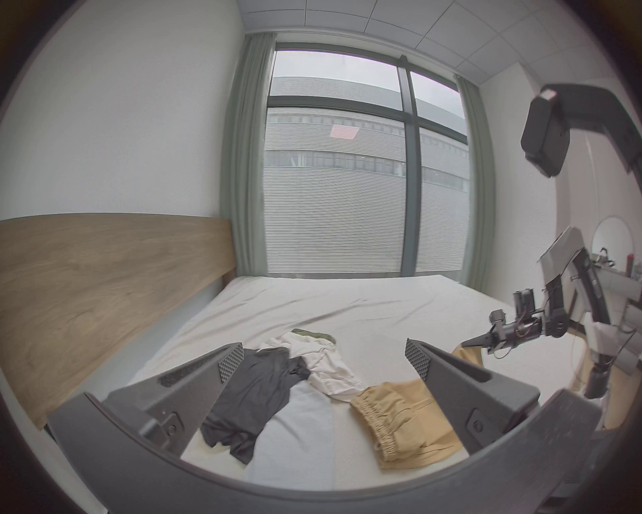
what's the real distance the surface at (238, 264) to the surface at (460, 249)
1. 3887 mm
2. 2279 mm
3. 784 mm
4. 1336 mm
2. 2279 mm
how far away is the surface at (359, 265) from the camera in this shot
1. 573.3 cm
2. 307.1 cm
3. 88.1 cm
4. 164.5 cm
4. 164.5 cm
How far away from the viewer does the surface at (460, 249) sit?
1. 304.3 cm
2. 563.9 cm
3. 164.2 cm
3. 164.2 cm
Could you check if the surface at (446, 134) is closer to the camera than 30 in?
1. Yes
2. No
2. No
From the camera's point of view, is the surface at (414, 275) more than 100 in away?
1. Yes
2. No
2. No
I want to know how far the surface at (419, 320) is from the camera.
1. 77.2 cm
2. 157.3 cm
1. 77.2 cm
